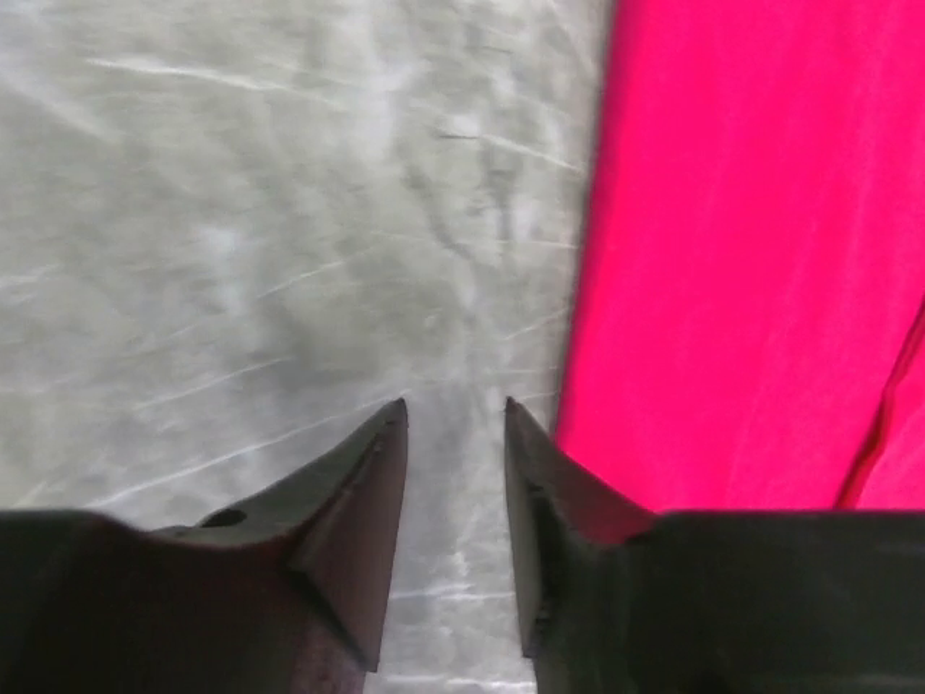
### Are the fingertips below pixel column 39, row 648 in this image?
No.

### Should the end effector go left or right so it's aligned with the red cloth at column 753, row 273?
To bring the tool in line with the red cloth at column 753, row 273, nudge it right.

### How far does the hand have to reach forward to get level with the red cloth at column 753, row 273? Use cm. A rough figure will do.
Measured along the approach axis, the fingertips are short of the red cloth at column 753, row 273 by 6 centimetres.

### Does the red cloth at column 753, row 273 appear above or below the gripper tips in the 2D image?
In the 2D image, the red cloth at column 753, row 273 is above the gripper tips.

